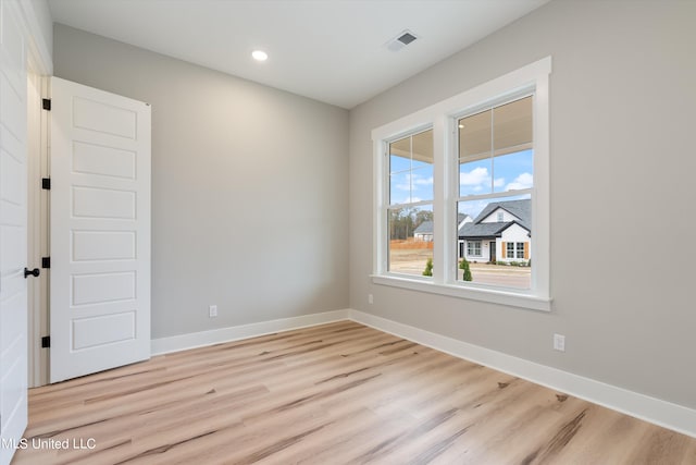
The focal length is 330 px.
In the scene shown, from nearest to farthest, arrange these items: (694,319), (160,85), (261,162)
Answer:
1. (694,319)
2. (160,85)
3. (261,162)

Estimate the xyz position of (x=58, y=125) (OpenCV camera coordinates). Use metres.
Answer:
(-2.31, -0.85, 2.65)

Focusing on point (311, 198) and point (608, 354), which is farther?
point (311, 198)

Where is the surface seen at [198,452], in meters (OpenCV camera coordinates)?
(-0.80, 1.18, 1.78)

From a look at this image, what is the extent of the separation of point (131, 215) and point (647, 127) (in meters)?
4.00

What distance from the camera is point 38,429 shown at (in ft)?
6.52

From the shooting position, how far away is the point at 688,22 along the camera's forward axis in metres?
2.01

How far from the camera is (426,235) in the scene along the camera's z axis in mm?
3766

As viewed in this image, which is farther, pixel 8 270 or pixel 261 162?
pixel 261 162

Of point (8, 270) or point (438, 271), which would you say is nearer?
point (8, 270)

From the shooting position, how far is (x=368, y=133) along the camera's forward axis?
14.6 feet

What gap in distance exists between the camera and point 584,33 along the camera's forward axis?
243cm

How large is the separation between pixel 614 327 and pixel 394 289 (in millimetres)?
2165

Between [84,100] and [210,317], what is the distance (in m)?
2.29

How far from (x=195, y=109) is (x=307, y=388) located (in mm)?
2974

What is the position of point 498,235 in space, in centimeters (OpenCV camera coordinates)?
(140, 3, 309)

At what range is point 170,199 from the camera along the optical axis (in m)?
3.36

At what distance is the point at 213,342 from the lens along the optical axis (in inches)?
141

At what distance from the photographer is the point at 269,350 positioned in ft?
11.2

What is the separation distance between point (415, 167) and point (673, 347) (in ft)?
8.91

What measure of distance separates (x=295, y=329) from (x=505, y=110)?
332cm

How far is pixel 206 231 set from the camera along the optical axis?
3576 millimetres

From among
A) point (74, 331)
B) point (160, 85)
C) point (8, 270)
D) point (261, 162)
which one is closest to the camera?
point (8, 270)
